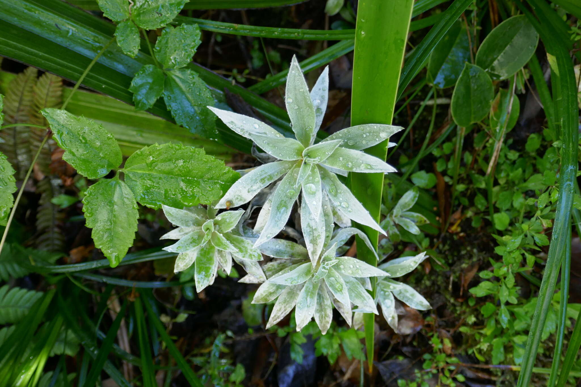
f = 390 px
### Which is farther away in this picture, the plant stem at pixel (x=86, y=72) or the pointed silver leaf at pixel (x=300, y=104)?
the plant stem

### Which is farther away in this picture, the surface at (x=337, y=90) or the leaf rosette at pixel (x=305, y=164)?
the surface at (x=337, y=90)

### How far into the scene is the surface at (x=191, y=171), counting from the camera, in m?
0.171 meters

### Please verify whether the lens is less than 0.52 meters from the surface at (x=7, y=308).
yep

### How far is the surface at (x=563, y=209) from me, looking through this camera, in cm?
17.3 centimeters

